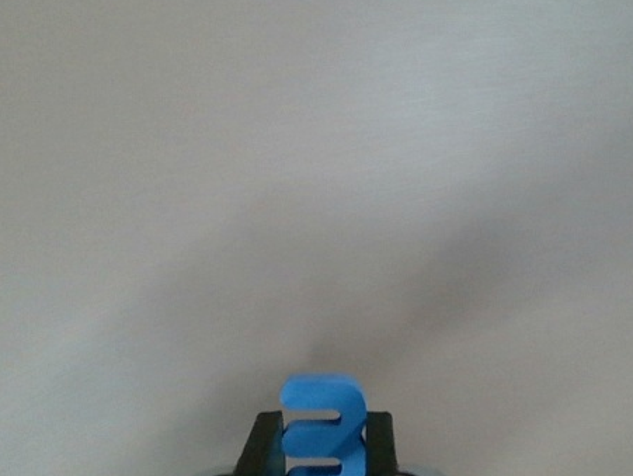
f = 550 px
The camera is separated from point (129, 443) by 0.232 m.
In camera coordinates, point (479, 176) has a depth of 0.205 m.
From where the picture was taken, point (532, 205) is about 0.204 m away.
